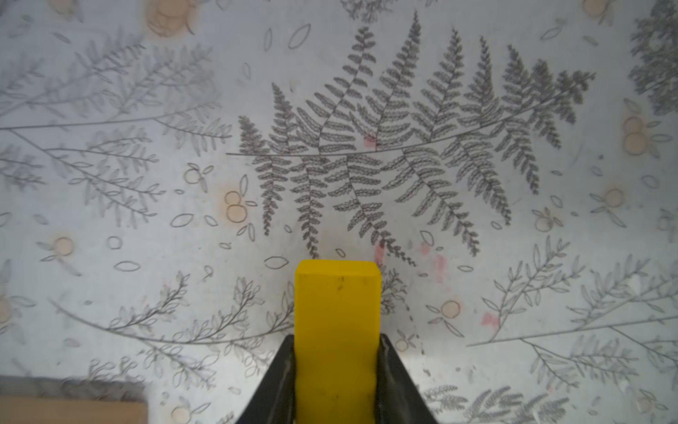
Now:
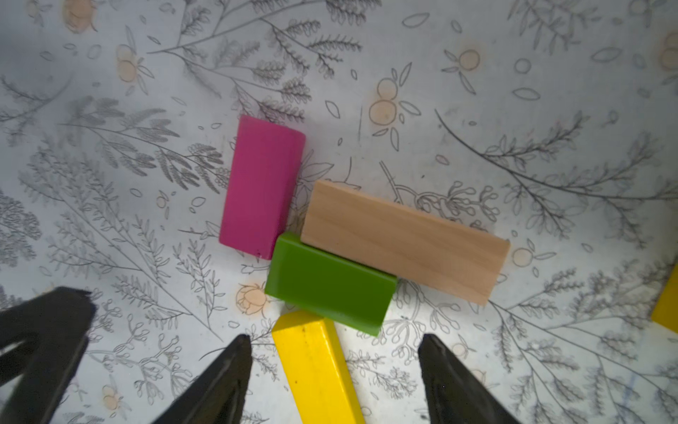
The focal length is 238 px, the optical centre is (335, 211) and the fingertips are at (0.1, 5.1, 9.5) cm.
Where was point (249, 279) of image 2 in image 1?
out of view
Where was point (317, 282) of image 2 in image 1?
out of view
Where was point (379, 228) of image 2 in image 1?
out of view
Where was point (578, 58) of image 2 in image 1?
[159, 228]
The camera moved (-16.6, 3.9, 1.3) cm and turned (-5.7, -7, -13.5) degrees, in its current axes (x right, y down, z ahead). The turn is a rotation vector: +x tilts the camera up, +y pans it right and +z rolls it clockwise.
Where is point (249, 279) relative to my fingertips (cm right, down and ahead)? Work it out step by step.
In image 1: out of view, so can't triangulate
Depth by eye ≈ 13.6 cm
Right of the camera ≈ -4.9 cm
Down from the camera ≈ 3.6 cm
Offset = (right, down, depth) - fingertips = (-4.9, 3.6, 13.6) - (0.1, 5.1, 9.5) = (-5.0, -1.5, 4.1) cm
Between the fingers? no
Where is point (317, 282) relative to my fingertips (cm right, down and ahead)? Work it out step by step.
In image 1: out of view, so can't triangulate
Depth by eye ≈ 11.7 cm
Right of the camera ≈ -0.9 cm
Down from the camera ≈ 3.2 cm
Offset = (right, down, depth) - fingertips = (-0.9, 3.2, 11.7) - (0.1, 5.1, 9.5) = (-1.0, -1.9, 2.2) cm
Between the fingers? no
